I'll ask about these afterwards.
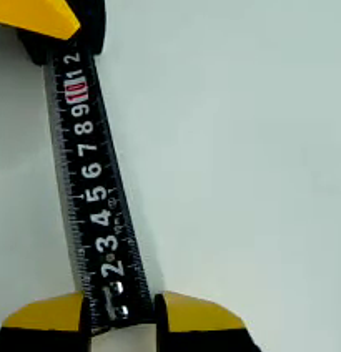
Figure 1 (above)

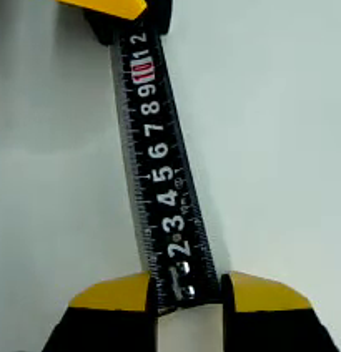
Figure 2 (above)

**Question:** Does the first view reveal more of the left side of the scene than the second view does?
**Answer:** no

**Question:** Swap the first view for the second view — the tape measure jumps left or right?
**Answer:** right

